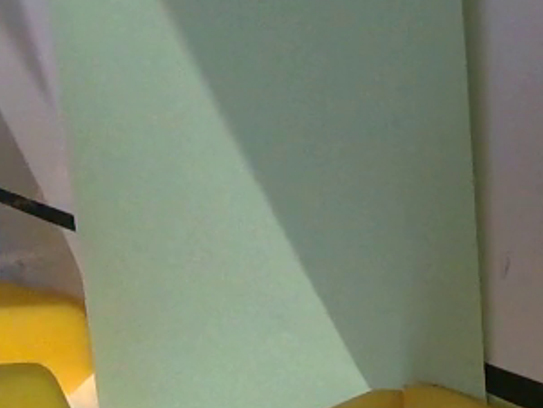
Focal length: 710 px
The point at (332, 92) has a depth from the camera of 91mm.
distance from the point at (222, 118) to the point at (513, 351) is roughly 55mm
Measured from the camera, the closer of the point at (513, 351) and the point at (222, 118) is the point at (513, 351).
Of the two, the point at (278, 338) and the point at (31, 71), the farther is the point at (31, 71).
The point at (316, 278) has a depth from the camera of 102mm.
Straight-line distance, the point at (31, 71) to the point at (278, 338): 85mm.
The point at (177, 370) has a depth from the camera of 140mm.
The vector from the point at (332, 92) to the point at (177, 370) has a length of 72mm.
